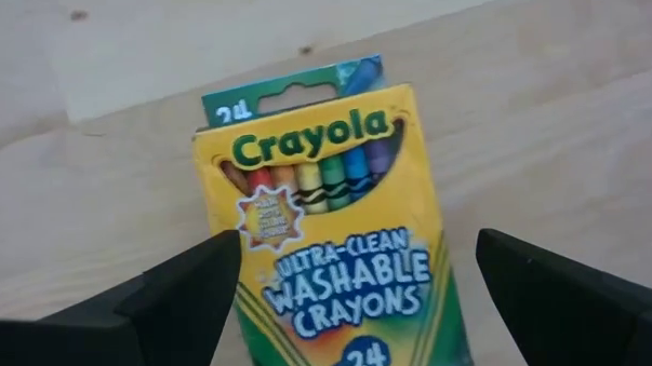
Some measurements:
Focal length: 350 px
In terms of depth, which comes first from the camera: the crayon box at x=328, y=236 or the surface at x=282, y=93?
crayon box at x=328, y=236
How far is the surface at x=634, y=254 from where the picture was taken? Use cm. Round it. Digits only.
15
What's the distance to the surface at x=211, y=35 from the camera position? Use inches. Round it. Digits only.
5
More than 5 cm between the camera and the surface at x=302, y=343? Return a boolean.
True
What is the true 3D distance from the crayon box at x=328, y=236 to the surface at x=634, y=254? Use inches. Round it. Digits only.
6
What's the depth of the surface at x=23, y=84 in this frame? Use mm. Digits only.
127
